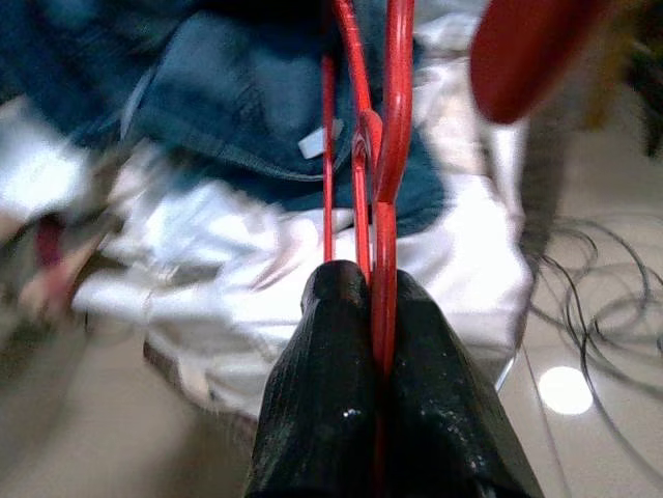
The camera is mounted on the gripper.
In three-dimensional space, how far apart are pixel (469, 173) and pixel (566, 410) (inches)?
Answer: 24.6 inches
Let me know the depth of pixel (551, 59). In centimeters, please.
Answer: 6.4 centimeters
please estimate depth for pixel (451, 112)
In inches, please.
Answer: 10.5 inches
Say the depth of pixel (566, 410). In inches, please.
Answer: 26.8 inches
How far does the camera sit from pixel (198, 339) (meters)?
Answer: 0.245 meters
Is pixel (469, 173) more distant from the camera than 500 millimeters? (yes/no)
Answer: no
